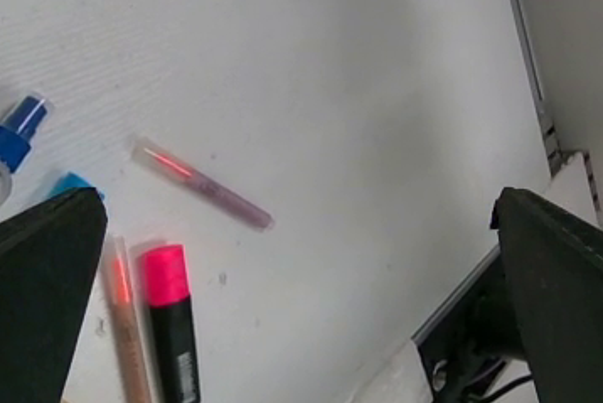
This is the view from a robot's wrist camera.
From the end effector fingertips to the pink pen located at (149, 154) it is 281 millimeters.
